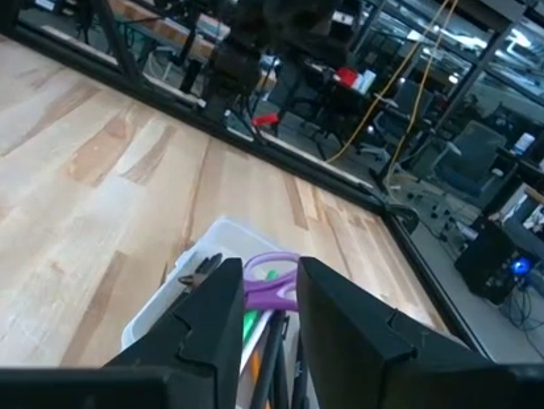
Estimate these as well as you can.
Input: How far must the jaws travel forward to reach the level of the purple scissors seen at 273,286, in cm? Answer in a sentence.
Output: Counting only the direction the gripper points, the purple scissors seen at 273,286 is ahead of the jaw tips by 21.1 cm.
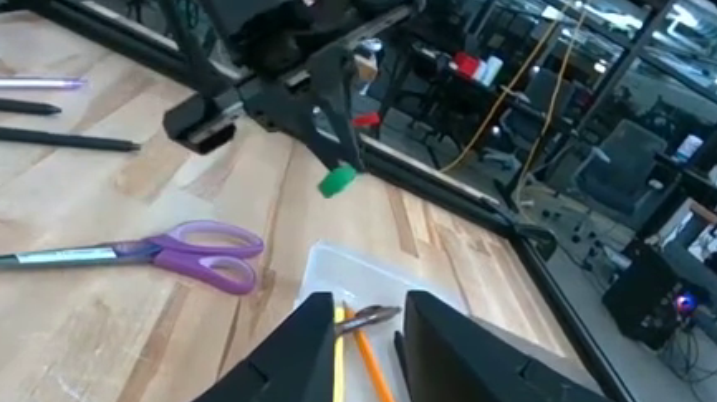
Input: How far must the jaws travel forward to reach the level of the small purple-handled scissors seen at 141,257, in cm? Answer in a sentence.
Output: Counting only the direction the gripper points, the small purple-handled scissors seen at 141,257 is ahead of the jaw tips by 23.0 cm.
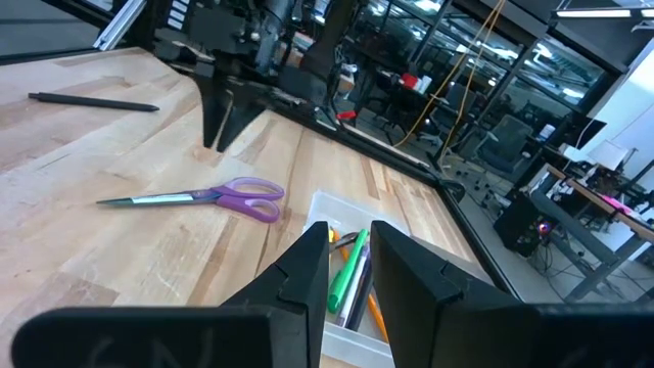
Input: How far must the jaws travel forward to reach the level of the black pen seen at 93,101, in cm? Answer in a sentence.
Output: Counting only the direction the gripper points, the black pen seen at 93,101 is ahead of the jaw tips by 32.5 cm.
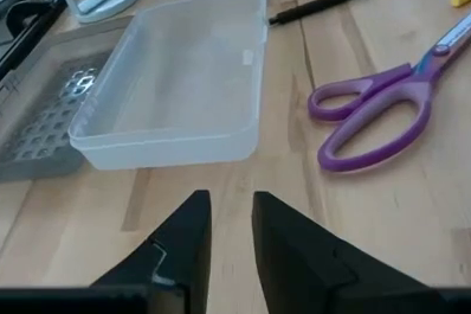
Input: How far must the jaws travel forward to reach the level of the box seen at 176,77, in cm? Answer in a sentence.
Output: Counting only the direction the gripper points, the box seen at 176,77 is ahead of the jaw tips by 25.5 cm.
